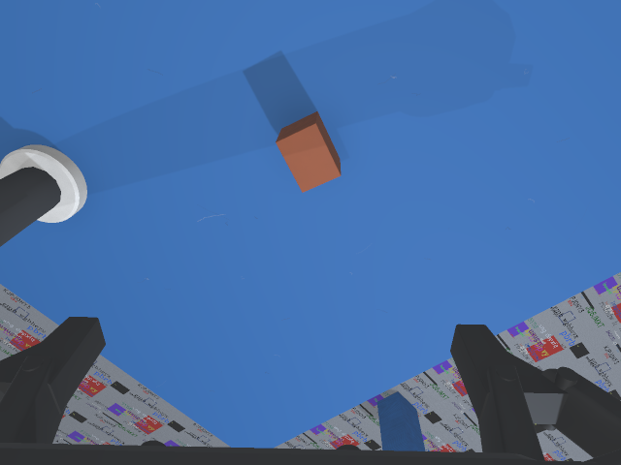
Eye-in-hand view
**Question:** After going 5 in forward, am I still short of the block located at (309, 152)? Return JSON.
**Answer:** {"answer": true}

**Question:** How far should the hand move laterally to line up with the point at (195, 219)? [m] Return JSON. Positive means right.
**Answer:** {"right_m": -0.133}

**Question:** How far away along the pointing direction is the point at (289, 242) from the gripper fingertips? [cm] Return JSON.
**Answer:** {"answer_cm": 34.2}

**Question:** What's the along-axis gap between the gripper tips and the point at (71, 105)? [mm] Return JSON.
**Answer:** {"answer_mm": 347}

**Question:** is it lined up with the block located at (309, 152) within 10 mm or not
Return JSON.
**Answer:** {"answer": false}

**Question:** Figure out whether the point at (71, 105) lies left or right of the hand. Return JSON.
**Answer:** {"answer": "left"}

